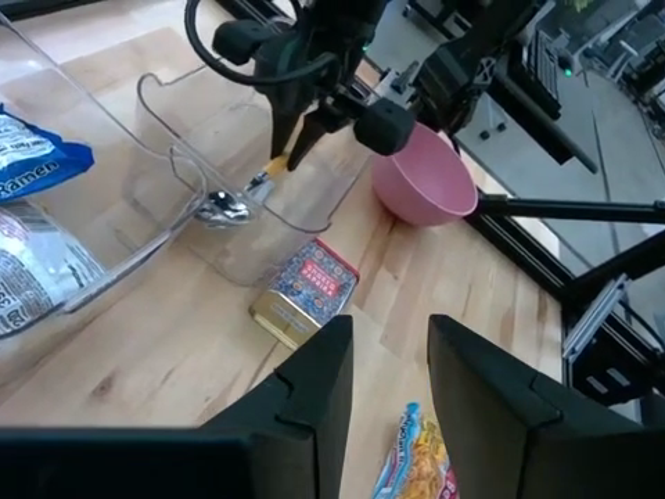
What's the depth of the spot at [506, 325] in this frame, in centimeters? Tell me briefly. The estimated depth of the spot at [506, 325] from the camera is 58.7 cm.
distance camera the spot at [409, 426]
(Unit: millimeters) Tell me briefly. From the lens, the spot at [409, 426] is about 372 mm away.
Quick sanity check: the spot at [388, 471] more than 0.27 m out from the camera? Yes
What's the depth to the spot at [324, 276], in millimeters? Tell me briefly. The distance between the lens and the spot at [324, 276] is 392 mm.
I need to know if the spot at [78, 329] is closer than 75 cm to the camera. Yes
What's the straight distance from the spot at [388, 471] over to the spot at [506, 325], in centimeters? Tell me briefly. The spot at [506, 325] lies at a distance from the spot at [388, 471] of about 30.5 cm.
